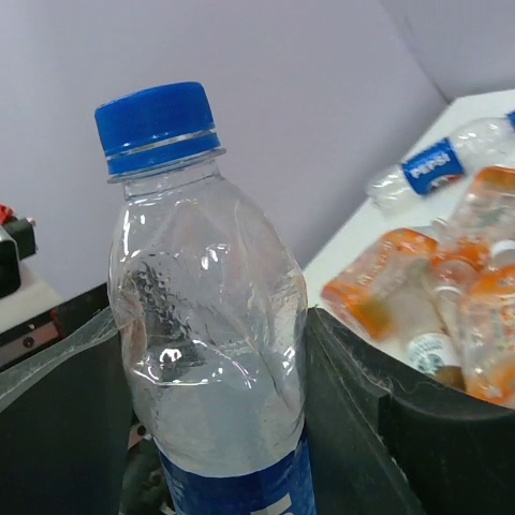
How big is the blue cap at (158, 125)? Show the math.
Actual span ≈ 2.7 cm
Opposite edges: (101, 143), (210, 110)
Span in the image = √((210 − 101)² + (143 − 110)²) = 114 px
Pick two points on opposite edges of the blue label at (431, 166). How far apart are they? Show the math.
Actual span ≈ 5.7 cm
Opposite edges: (423, 150), (440, 185)
Span in the image = √((440 − 423)² + (185 − 150)²) = 39 px
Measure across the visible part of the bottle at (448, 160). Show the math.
Actual span ≈ 5.8 cm
Opposite edges: (439, 142), (457, 177)
Span in the image = √((457 − 439)² + (177 − 142)²) = 39 px
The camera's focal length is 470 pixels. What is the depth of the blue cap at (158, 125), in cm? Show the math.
Distance from the camera = focal length × actual span / span in the image = 470 × 2.7 / 114 = 11.1 cm
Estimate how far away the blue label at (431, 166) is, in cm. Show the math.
Distance from the camera = focal length × actual span / span in the image = 470 × 5.7 / 39 = 68.7 cm
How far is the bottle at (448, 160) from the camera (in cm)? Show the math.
Distance from the camera = focal length × actual span / span in the image = 470 × 5.8 / 39 = 69.9 cm
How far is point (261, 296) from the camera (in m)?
0.111
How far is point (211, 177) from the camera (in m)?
0.113
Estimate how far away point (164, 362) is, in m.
0.109
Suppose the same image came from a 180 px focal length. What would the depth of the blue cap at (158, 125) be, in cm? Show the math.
Distance from the camera = focal length × actual span / span in the image = 180 × 2.7 / 114 = 4.3 cm
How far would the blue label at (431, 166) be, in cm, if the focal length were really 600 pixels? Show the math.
Distance from the camera = focal length × actual span / span in the image = 600 × 5.7 / 39 = 87.7 cm
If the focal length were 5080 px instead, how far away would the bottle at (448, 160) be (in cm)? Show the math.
Distance from the camera = focal length × actual span / span in the image = 5080 × 5.8 / 39 = 755.5 cm
